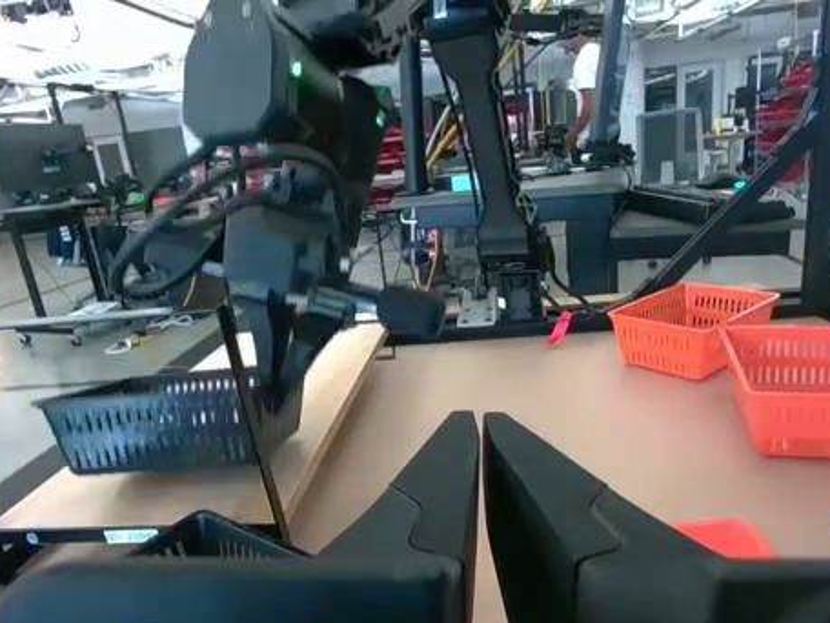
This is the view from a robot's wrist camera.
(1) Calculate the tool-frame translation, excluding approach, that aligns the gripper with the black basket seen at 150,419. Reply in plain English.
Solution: Move 18.5cm left and 12.2cm down.
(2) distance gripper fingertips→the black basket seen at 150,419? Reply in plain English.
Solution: I'd put it at 32.2cm.
